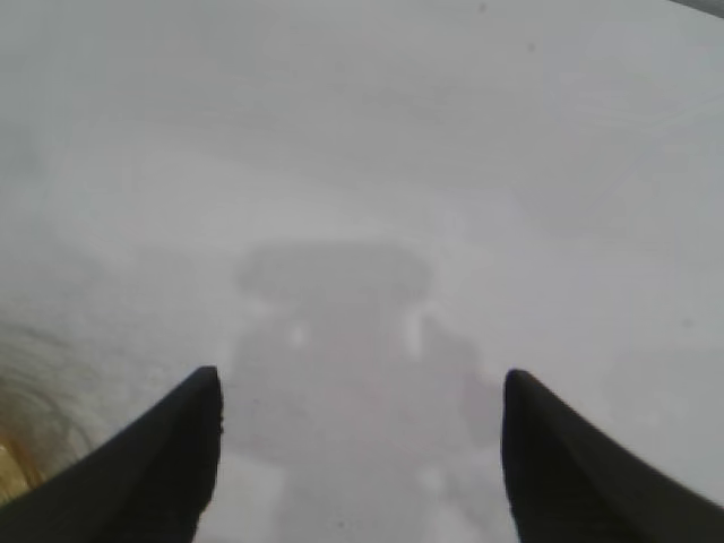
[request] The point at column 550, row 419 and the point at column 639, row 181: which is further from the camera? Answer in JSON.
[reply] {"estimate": "point at column 639, row 181"}
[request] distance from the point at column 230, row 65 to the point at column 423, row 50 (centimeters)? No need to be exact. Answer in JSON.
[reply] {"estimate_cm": 9}
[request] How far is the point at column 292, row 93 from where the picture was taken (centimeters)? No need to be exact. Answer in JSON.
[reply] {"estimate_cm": 27}
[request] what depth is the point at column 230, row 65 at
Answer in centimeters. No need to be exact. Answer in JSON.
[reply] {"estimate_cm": 27}
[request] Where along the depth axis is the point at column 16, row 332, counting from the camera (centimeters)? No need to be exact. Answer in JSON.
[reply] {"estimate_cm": 25}
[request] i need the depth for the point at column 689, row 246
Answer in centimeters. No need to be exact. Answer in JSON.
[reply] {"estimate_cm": 28}
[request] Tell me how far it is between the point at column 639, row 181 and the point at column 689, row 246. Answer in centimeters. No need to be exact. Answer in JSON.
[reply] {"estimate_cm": 4}
